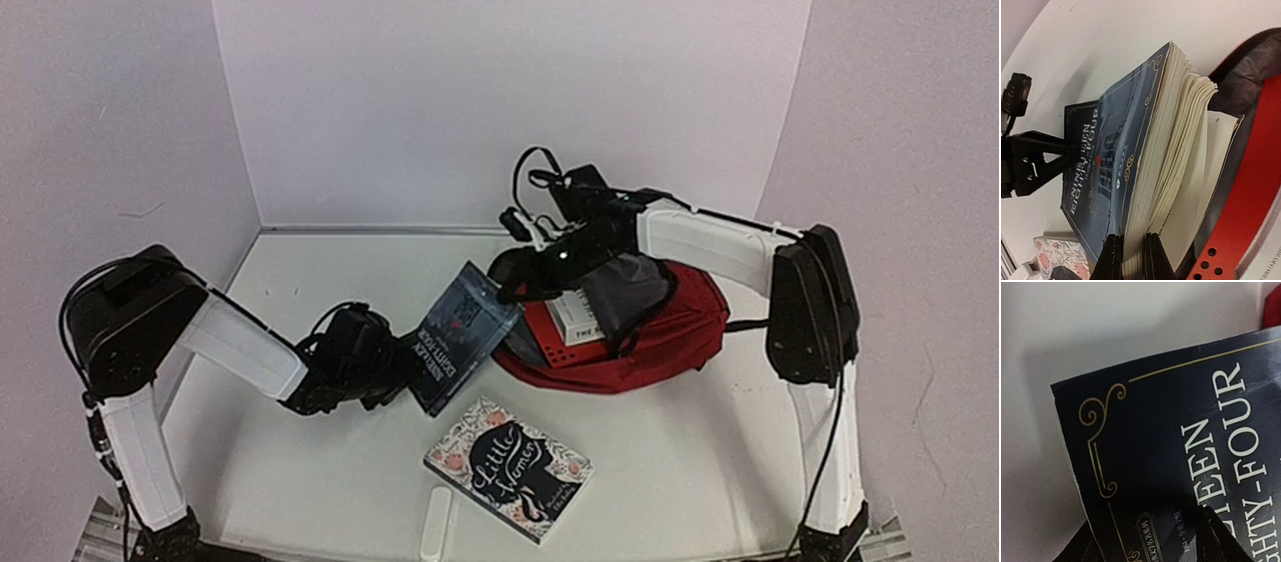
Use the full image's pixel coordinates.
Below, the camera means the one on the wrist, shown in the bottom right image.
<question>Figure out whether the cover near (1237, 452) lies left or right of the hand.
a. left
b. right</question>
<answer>b</answer>
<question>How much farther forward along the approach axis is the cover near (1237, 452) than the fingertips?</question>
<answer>1.0 centimetres</answer>
